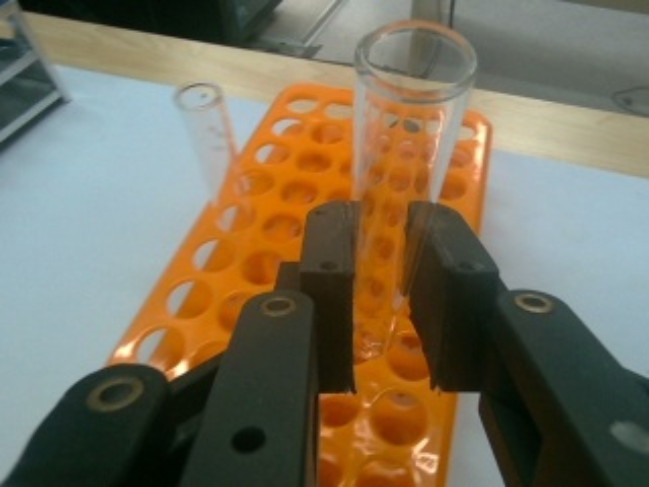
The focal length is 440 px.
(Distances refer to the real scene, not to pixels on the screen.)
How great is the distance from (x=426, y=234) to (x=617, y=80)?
1829 millimetres

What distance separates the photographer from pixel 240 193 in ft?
0.646

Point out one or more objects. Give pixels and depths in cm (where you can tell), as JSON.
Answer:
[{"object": "glass test tube", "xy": [406, 132]}, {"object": "orange rack", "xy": [254, 266], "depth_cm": 18.8}]

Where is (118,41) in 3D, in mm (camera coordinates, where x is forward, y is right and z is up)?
(443, -202, 199)

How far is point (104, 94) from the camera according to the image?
353 millimetres

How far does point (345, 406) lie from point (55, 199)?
23.6 cm

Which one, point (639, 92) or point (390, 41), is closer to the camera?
point (390, 41)

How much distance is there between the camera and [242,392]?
5.6 cm

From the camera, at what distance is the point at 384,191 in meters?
0.072

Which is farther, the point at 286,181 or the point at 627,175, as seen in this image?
the point at 627,175

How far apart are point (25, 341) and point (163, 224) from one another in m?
0.090

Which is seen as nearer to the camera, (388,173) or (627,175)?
(388,173)

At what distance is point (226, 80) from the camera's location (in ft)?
1.287

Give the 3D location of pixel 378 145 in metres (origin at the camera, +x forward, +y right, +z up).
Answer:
(0.067, 0.008, 0.015)

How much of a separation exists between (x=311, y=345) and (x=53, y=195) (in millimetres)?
281

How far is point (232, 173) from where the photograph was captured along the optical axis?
181mm

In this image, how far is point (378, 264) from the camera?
0.279 feet

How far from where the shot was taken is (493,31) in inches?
67.44
